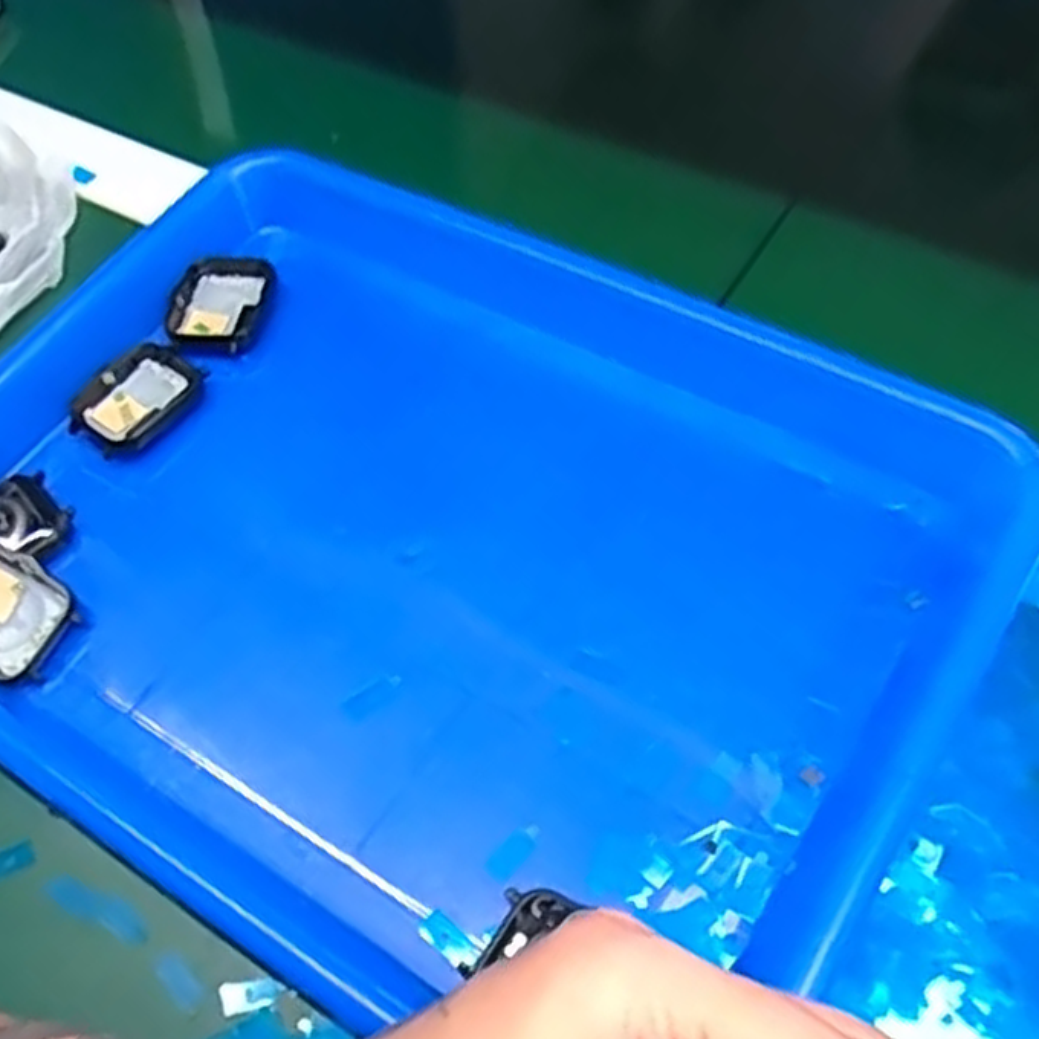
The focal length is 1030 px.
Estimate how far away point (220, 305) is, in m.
0.403
